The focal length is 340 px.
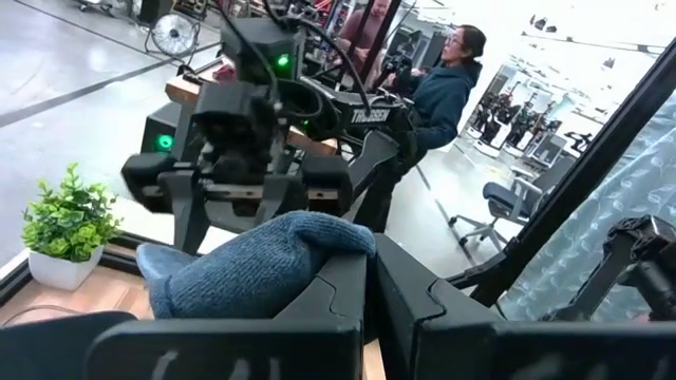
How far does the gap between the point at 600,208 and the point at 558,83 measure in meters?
3.03

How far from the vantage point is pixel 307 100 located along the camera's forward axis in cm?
40.4

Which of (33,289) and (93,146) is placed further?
(93,146)

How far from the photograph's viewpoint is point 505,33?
4.37 m

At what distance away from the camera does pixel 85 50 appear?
372.1 cm

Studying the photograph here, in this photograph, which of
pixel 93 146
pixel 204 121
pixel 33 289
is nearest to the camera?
pixel 204 121

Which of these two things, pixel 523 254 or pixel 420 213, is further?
pixel 420 213

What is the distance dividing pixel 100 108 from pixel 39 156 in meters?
0.94

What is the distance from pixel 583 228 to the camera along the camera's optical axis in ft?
7.11

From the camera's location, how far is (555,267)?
2266mm

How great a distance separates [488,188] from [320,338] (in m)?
3.43

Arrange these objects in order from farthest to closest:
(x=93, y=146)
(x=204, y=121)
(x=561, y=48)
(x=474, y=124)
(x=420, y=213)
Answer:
(x=474, y=124), (x=561, y=48), (x=420, y=213), (x=93, y=146), (x=204, y=121)

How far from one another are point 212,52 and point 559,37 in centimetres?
468.1

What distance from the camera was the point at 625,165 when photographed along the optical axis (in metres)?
2.04

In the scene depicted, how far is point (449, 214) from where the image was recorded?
153.03 inches

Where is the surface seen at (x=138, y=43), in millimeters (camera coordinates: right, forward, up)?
(-2700, 4535, 2003)

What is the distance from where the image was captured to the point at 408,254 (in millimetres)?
89

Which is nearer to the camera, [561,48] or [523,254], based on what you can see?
[523,254]

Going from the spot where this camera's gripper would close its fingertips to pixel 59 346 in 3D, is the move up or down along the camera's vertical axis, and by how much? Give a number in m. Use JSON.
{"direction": "down", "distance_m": 0.121}

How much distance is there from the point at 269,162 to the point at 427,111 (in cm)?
164.8

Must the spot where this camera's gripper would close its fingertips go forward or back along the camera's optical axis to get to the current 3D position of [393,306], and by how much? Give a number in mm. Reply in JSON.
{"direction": "back", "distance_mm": 34}

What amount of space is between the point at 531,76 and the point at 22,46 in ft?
18.73

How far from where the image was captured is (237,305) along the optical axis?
0.09 m

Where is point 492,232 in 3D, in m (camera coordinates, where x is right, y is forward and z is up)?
(1.525, 3.417, -0.396)

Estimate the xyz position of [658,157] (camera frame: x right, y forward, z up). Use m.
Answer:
(1.769, 1.882, 0.198)

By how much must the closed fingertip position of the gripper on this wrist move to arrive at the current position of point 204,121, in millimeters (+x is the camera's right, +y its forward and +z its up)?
(-118, 161, 76)

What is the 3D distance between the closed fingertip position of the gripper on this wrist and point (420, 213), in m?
3.61
